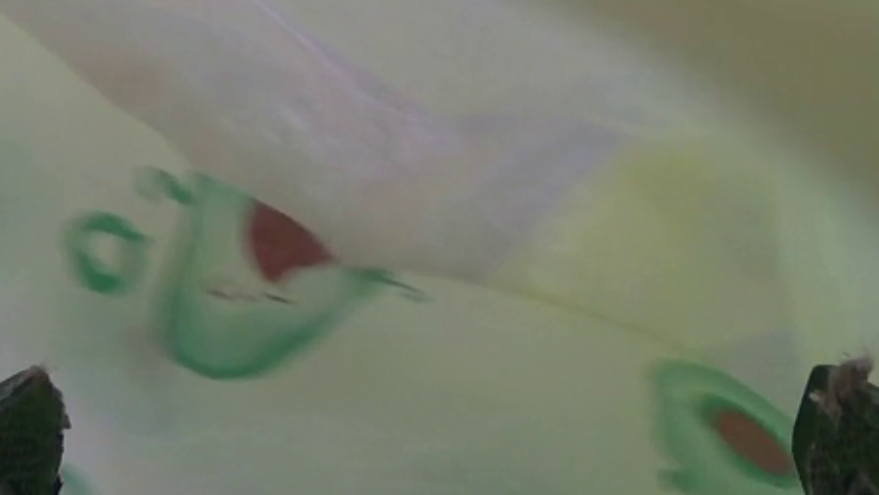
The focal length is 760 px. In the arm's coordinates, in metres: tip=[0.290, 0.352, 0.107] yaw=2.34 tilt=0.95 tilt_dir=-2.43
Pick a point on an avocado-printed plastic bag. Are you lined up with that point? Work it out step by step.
Avocado-printed plastic bag: at (272, 251)
Spot straight below the gripper: (396, 475)
Error right in the image ≈ -0.034 m
Error up in the image ≈ 0.055 m
Image right, in the arm's axes = (cos(yaw), sin(yaw)) = (cos(2.34), sin(2.34)) = (-0.696, 0.718)
Image up, in the arm's axes = (-sin(yaw), cos(yaw)) = (-0.718, -0.696)
Move = error right × image right + error up × image up = -0.034 × (-0.696, 0.718) + 0.055 × (-0.718, -0.696) = (-0.016, -0.063) m
New position = tip + move = (0.290, 0.352) + (-0.016, -0.063) = (0.274, 0.289) m
Distance to move = √((-0.016)² + (-0.063)²) = 0.065 m
Lined up (within 0.02 m)? 0.065 ≥ 0.02, so no
